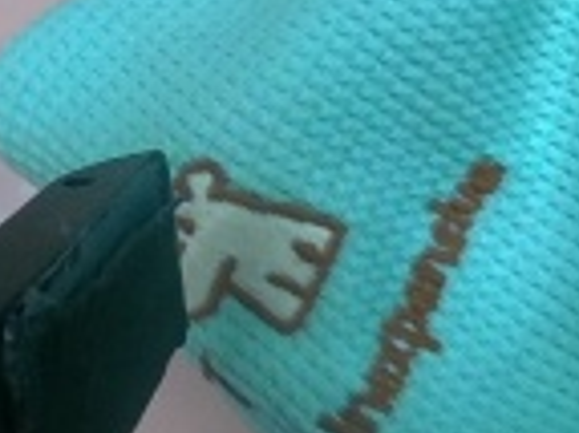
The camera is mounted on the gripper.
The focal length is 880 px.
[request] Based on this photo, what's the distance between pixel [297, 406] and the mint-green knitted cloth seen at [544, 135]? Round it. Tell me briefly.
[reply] The straight-line distance between pixel [297, 406] and the mint-green knitted cloth seen at [544, 135] is 5 cm.
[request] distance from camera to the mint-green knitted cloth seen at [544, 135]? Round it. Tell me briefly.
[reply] The camera sees the mint-green knitted cloth seen at [544, 135] at a depth of 11 cm.
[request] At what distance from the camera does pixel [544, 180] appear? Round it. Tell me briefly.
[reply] The distance from the camera to pixel [544, 180] is 11 cm.
